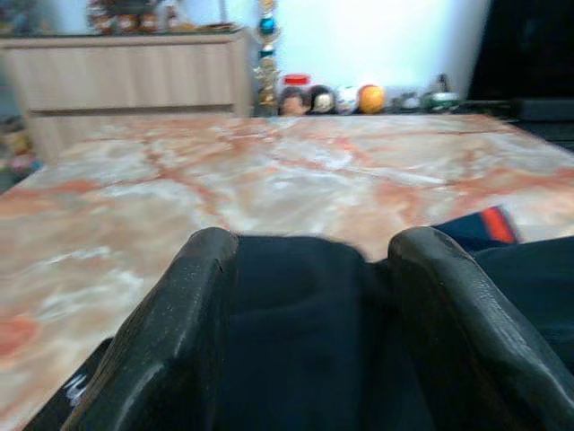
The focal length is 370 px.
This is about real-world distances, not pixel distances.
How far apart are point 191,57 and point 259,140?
0.380m

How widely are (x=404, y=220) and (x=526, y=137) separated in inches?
17.54

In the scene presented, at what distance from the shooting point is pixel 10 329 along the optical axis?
0.275 meters

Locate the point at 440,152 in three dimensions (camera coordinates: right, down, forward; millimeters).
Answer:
(254, -103, 609)

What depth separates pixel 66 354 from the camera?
25.4 centimetres

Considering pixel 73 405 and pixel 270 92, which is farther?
pixel 270 92

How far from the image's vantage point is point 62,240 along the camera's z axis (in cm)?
38.3

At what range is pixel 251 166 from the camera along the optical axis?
0.559 meters

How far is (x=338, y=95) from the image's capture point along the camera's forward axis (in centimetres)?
140.7

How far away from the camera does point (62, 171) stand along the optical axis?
55.5 cm

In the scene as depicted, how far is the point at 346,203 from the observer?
449 mm

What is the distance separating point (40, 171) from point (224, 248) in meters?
0.599

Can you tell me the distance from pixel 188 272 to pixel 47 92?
3.511 feet

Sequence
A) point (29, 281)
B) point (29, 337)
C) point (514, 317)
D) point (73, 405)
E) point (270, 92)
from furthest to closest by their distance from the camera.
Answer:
point (270, 92)
point (29, 281)
point (29, 337)
point (73, 405)
point (514, 317)

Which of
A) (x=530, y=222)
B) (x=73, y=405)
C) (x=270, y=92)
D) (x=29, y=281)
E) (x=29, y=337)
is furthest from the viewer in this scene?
(x=270, y=92)

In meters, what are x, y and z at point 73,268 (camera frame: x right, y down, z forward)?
(-0.201, 0.051, 0.339)

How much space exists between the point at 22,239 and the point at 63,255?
68 mm

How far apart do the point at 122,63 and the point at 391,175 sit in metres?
0.735

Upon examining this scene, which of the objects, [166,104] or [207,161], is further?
[166,104]

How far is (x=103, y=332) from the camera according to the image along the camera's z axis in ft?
0.889

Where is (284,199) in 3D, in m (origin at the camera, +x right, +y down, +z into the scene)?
(-0.006, -0.018, 0.458)

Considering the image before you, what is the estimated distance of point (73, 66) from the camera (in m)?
0.885

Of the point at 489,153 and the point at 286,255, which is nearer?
the point at 286,255
